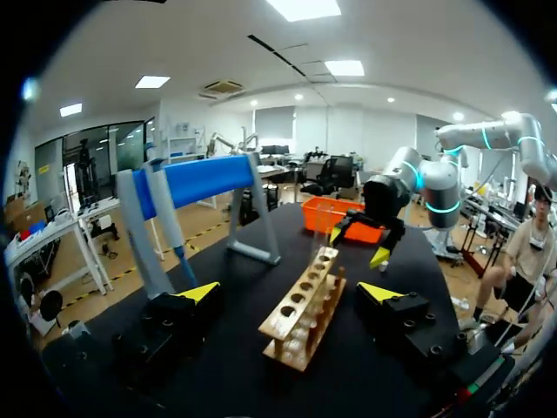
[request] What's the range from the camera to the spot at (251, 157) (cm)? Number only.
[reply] 39.5
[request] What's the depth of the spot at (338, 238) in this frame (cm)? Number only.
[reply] 35.5
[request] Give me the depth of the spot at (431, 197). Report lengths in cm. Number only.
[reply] 35.2
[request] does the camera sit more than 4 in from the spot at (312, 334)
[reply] Yes.
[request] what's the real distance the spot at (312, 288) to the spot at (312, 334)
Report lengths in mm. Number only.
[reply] 74
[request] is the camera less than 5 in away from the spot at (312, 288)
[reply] No.
